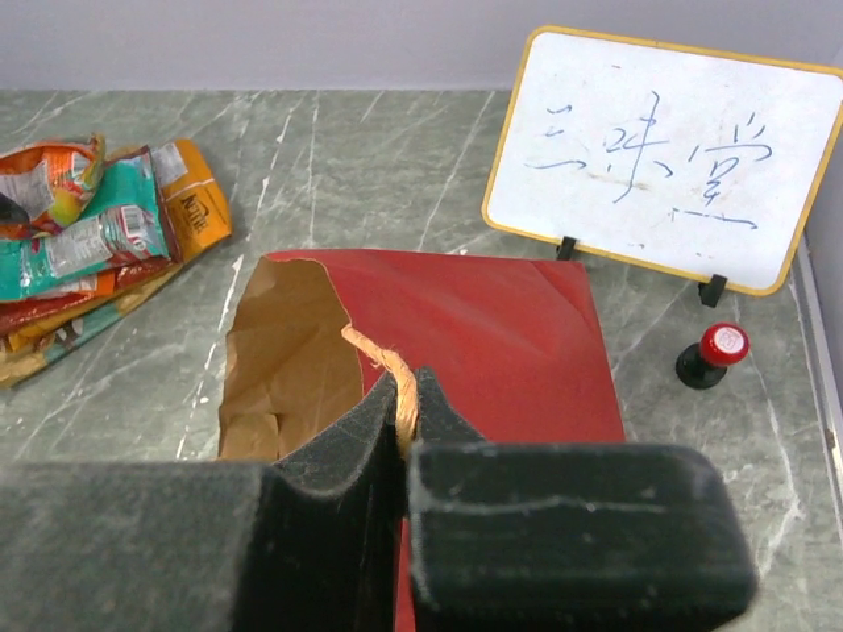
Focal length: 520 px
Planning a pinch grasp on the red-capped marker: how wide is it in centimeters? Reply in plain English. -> It's about 3.6 cm across.
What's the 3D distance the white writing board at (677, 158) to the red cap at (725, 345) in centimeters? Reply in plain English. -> It comes to 19.3 cm.
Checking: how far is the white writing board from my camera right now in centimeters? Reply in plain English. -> Depth: 50.1 cm.
